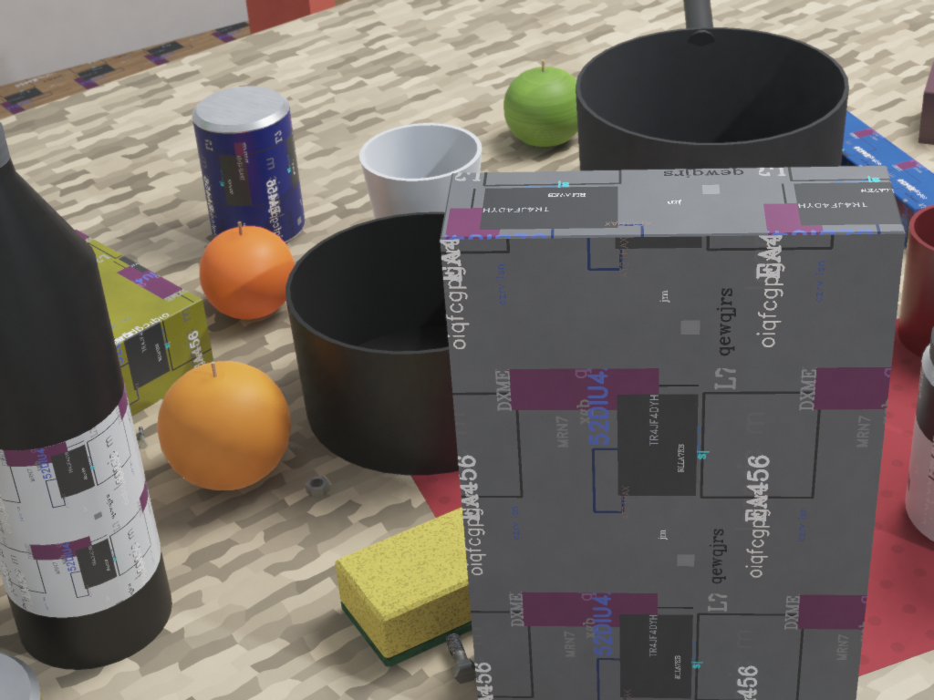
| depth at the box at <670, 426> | 73.4 centimeters. |
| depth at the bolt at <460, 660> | 88.0 centimeters. |
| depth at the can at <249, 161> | 122.1 centimeters. |
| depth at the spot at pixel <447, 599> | 88.8 centimeters. |
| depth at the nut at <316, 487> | 102.5 centimeters. |
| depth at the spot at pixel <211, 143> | 121.8 centimeters. |
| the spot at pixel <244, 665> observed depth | 90.1 centimeters. |
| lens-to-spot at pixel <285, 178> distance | 124.5 centimeters. |
